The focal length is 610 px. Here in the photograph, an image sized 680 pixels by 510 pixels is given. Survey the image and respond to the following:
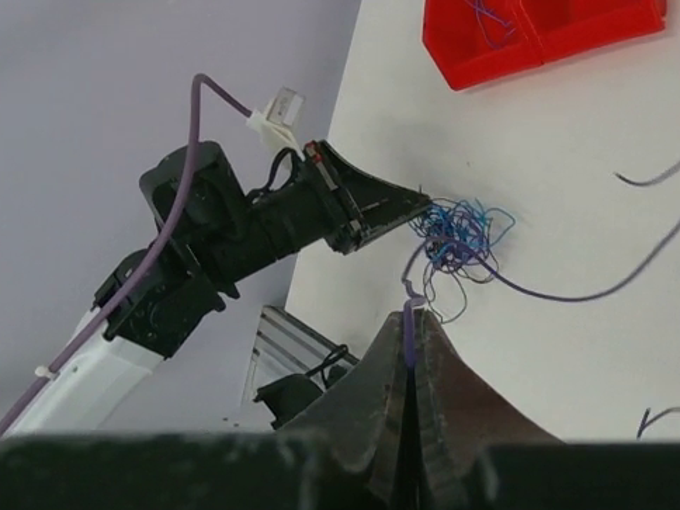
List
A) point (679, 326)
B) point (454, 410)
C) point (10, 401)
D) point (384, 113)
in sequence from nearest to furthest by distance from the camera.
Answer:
point (454, 410)
point (679, 326)
point (384, 113)
point (10, 401)

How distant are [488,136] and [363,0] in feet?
1.136

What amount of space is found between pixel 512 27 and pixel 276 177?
12.15 inches

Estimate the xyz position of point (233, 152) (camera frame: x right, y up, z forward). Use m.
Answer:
(-0.148, 0.146, 0.888)

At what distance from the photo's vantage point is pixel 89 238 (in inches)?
33.17

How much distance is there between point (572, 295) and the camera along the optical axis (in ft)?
1.792

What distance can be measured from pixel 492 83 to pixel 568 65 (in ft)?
0.319

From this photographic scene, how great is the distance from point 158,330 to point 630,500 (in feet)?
1.625

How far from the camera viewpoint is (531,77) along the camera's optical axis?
2.003 feet

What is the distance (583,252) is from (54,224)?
0.649 metres

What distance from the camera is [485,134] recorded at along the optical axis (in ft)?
2.142

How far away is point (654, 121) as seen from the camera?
497mm

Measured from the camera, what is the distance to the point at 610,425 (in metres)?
0.503

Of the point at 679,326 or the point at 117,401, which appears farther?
the point at 117,401

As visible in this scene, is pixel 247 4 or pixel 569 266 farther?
pixel 247 4

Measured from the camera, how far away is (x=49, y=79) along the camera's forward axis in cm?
75.8

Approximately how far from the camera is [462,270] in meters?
0.660

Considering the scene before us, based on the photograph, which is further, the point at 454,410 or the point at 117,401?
the point at 117,401

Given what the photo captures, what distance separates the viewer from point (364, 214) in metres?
0.549

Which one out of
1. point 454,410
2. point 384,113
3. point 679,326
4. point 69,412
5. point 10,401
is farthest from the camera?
point 10,401

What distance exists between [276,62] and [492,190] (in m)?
0.399

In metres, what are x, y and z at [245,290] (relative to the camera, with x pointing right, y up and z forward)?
(-0.144, -0.055, 0.977)

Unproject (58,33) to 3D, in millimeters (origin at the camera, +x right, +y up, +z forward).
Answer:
(-324, 259, 745)
